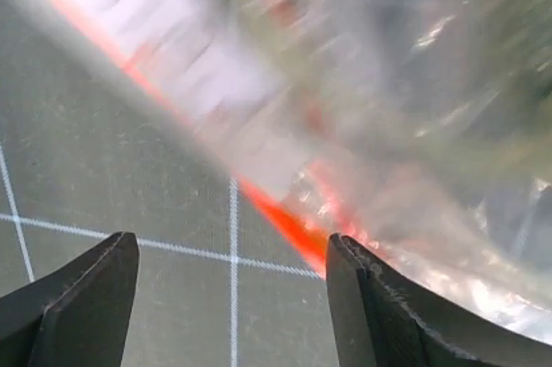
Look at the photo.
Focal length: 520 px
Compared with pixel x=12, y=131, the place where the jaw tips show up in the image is lower.
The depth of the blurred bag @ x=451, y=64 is 6.4 in.
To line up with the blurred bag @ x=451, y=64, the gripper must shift right.
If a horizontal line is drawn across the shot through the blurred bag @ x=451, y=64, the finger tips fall below it.
